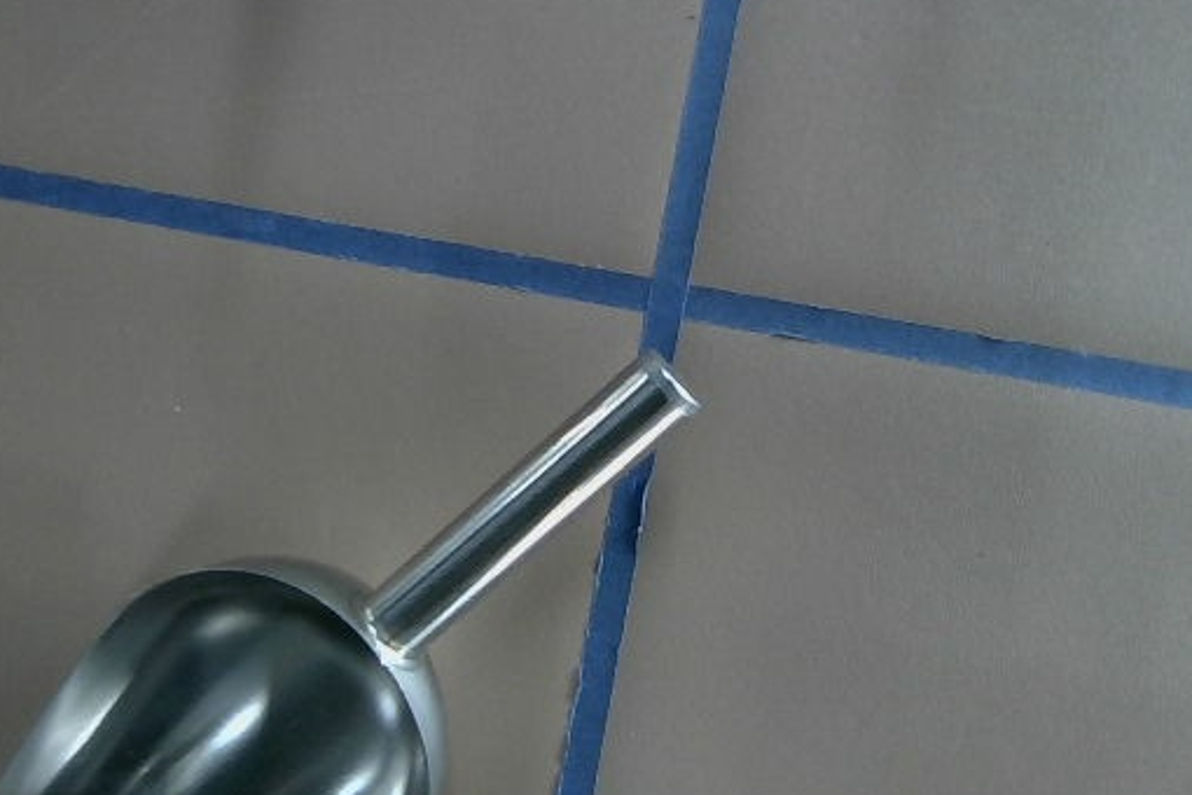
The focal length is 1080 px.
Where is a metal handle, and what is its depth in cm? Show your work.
Position in the image: (615, 431)
Opposite edges: (377, 635), (674, 378)
Span in pixels = sqrt((674 - 377)**2 + (635 - 378)**2) = 393 px
Physical span ~ 9.5 cm
Distance from the camera = focal length * physical span / span in pixels = 1080 * 9.5 / 393 = 26.1 cm
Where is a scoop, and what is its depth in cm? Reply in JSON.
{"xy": [241, 747], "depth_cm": 27.2}
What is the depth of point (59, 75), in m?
0.323
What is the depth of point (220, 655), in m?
0.272
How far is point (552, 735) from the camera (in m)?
0.301
